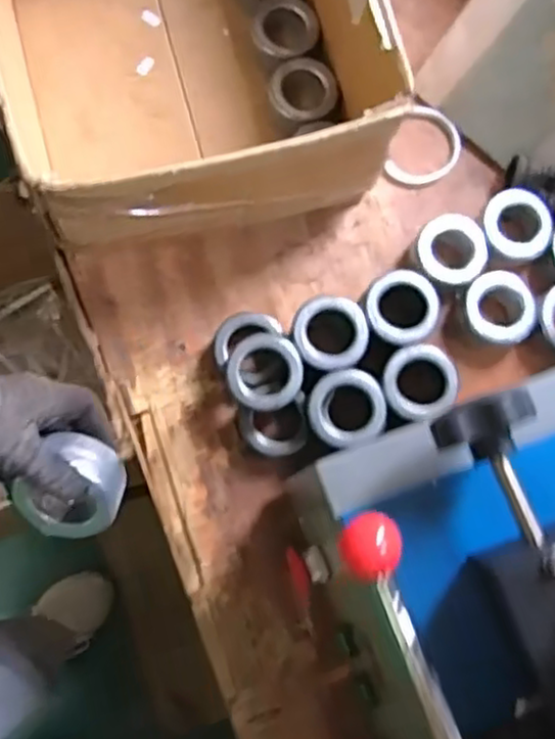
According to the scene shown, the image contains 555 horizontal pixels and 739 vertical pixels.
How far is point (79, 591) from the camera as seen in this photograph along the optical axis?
120.2cm

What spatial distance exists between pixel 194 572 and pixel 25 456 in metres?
0.285

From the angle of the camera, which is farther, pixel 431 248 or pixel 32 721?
pixel 32 721

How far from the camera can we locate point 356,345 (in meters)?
0.643

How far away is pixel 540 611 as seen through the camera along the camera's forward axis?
42.4 centimetres

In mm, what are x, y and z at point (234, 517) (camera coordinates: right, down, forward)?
(-42, 141, 673)

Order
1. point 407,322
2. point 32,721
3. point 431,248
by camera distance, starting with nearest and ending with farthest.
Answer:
point 407,322
point 431,248
point 32,721

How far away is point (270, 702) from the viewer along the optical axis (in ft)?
2.072

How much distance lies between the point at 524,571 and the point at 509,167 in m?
0.459

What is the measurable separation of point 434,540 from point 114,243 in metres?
0.380

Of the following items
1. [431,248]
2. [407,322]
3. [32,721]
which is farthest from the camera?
[32,721]

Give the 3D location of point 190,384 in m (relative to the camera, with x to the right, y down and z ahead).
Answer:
(-0.086, 0.017, 0.694)

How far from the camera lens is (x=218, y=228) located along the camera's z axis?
70.0 cm

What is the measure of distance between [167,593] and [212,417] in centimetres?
63.7

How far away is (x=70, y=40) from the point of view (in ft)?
2.379

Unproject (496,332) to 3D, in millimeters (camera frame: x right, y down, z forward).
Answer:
(207, -33, 705)

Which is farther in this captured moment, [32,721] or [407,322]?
[32,721]

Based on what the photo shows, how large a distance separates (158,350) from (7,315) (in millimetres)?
358

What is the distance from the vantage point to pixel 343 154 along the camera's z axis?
23.33 inches

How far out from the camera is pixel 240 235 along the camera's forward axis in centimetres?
70.8

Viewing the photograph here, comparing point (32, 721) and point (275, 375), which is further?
point (32, 721)

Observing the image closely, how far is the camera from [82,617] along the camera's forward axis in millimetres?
1195

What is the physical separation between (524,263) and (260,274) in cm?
26.4
